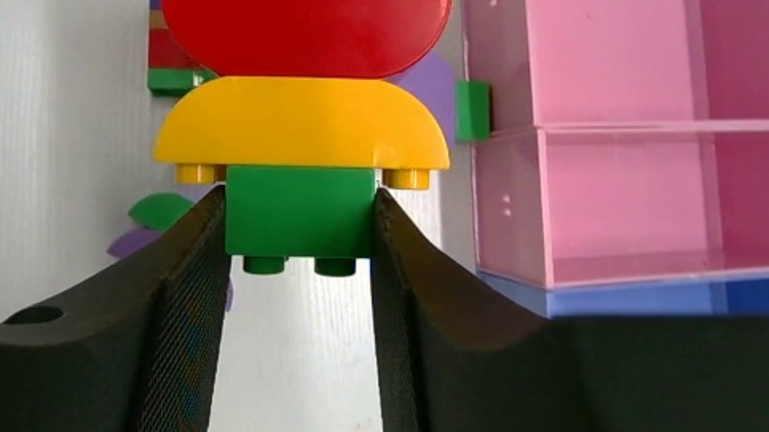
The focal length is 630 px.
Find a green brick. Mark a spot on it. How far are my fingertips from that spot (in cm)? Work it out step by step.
Where the fingertips would meet: at (301, 203), depth ≈ 14.9 cm
Green brick: at (286, 211), depth ≈ 13.2 cm
Forward = object depth - fingertip depth = 13.2 - 14.9 = -1.7 cm
Right of the fingertips ≈ -0.2 cm
Down from the fingertips ≈ 0.0 cm
Total distance = √(forward² + right² + down²) = √((-1.7)² + (-0.2)² + 0.0²) = 1.7 cm
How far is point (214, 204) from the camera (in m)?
0.13
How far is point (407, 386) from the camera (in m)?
0.09
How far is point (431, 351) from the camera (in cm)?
6.8
